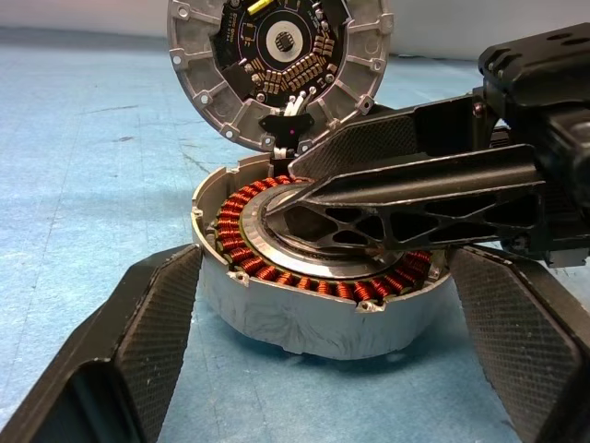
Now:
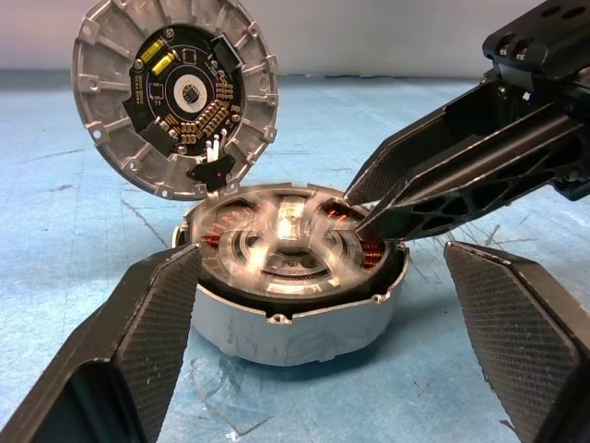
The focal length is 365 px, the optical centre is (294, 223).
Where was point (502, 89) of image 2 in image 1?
moved
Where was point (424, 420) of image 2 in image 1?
hidden
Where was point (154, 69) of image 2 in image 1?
[250, 9]
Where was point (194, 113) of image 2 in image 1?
[283, 63]
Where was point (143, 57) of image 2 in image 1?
out of view
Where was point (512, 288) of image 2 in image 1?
on the gripper
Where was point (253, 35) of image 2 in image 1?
out of view
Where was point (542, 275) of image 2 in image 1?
on the gripper
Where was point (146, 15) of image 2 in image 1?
out of view
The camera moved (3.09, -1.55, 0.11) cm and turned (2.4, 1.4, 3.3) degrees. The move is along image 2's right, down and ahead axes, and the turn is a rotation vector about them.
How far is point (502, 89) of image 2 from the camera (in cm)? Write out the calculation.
Match in image 1: it moved, so can't triangulate
Depth ≈ 14.3 cm
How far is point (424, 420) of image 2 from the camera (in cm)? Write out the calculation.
Match in image 1: hidden, so can't triangulate
Depth ≈ 12.2 cm
